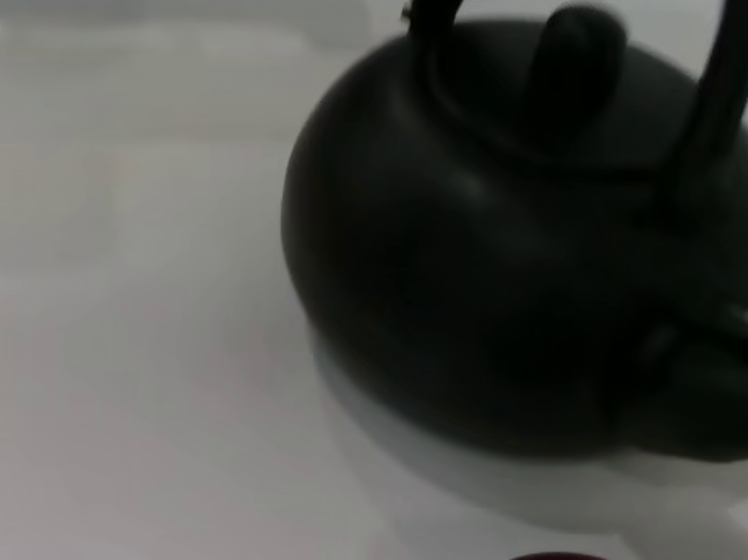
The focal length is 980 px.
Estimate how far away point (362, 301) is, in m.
0.237
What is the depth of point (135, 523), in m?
0.233
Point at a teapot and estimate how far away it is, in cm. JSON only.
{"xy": [524, 250], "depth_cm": 21.6}
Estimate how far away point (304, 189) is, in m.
0.256
